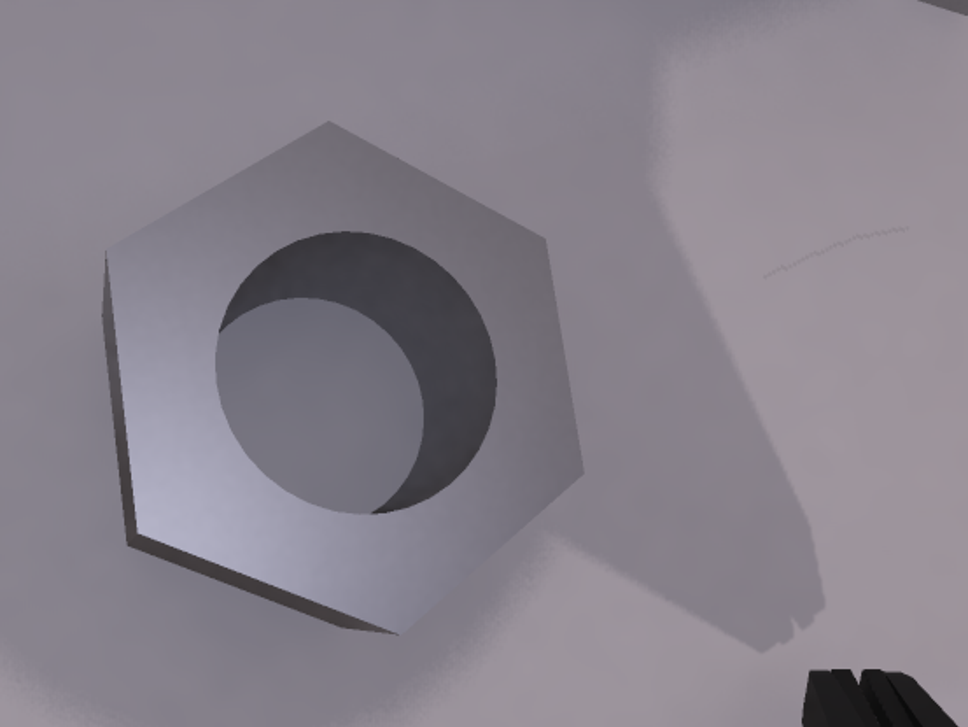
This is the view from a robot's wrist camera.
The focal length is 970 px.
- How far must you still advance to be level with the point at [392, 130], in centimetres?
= 1.9
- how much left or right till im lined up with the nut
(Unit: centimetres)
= left 4.3
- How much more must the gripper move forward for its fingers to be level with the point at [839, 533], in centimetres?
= 1.5
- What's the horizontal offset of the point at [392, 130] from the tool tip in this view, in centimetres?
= left 4.4
